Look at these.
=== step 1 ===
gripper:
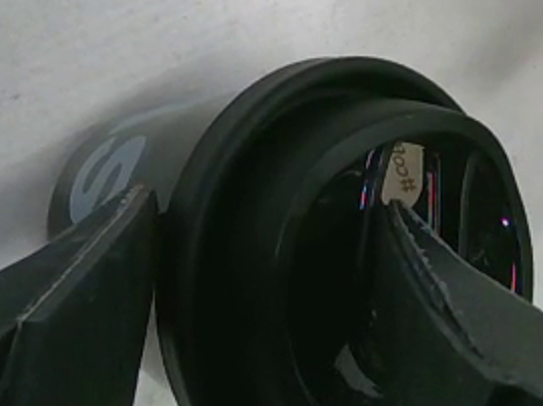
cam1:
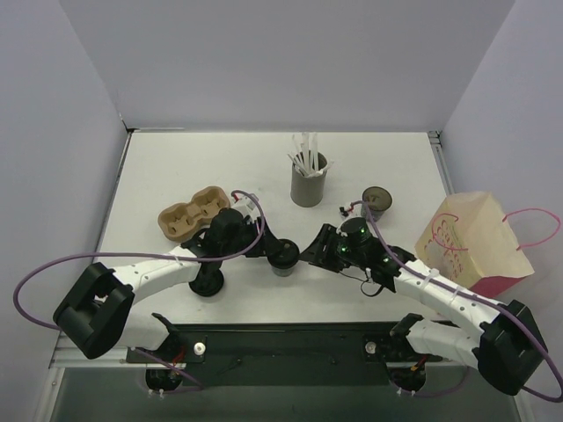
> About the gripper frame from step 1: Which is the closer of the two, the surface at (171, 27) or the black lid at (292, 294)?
The black lid at (292, 294)
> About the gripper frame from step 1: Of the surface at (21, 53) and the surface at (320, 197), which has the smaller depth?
The surface at (320, 197)
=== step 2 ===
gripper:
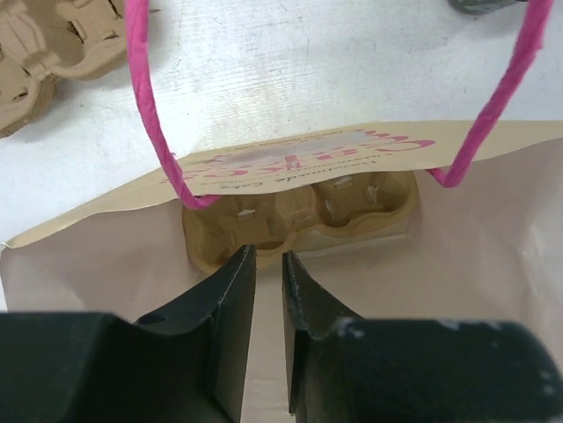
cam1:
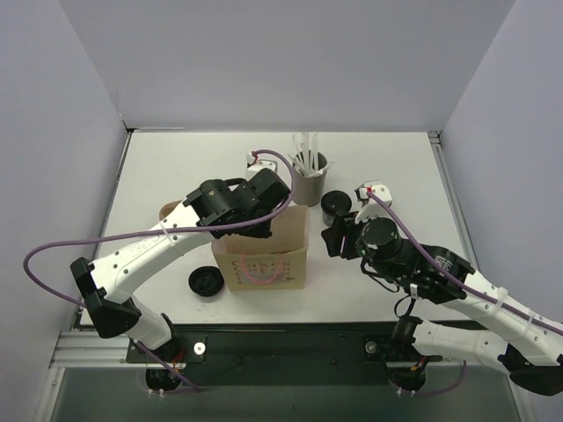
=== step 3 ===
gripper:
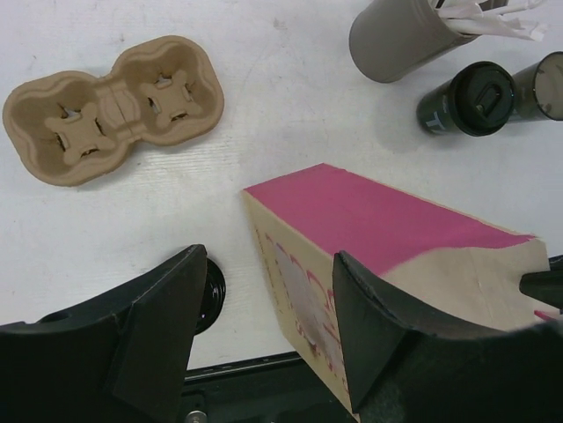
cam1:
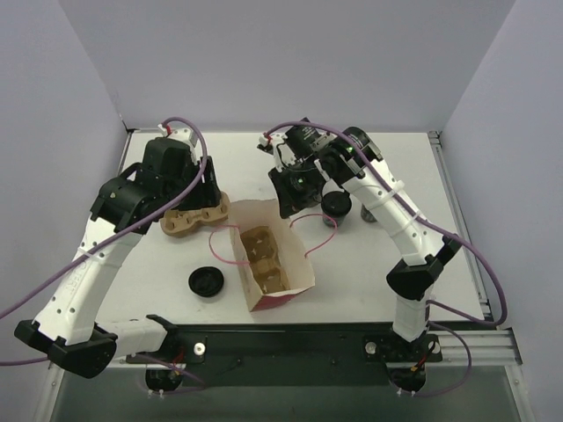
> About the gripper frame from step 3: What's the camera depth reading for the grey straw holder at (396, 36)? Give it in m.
0.386 m
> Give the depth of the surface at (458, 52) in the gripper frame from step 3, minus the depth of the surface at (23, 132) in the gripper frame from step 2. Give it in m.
0.144 m
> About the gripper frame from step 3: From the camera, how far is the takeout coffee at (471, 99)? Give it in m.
0.401 m
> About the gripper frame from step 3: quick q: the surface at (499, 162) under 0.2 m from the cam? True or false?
False
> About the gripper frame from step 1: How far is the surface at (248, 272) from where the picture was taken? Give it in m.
0.135 m
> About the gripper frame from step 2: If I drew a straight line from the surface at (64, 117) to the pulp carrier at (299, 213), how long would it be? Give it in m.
0.275 m
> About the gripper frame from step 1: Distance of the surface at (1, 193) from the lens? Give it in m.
0.210 m
